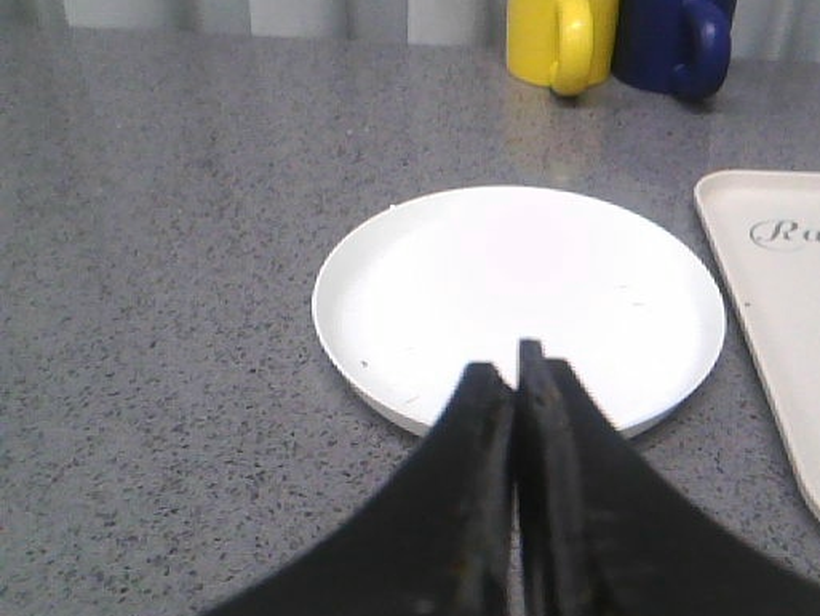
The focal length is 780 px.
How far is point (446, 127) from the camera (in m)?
0.55
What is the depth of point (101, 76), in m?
0.60
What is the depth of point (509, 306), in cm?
38.1
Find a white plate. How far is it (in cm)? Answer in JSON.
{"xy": [435, 288], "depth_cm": 39.0}
